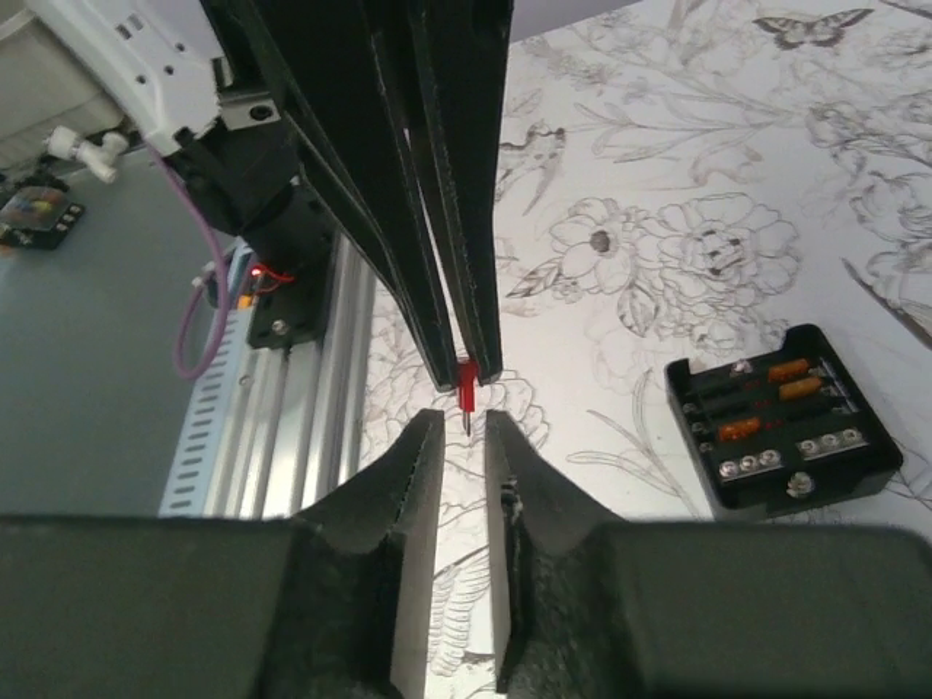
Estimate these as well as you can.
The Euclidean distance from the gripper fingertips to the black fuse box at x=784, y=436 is 21.8 cm.
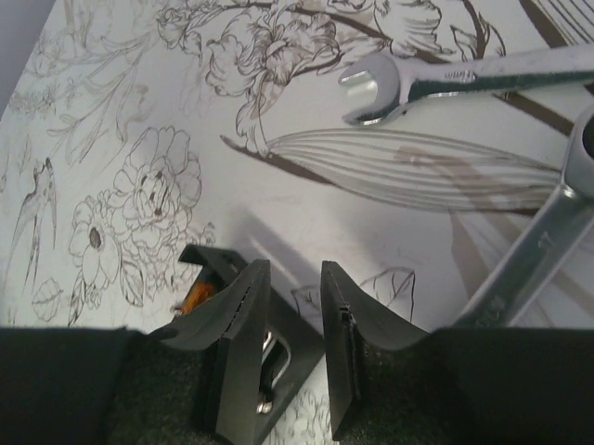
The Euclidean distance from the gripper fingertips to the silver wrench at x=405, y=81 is 10.7 cm.
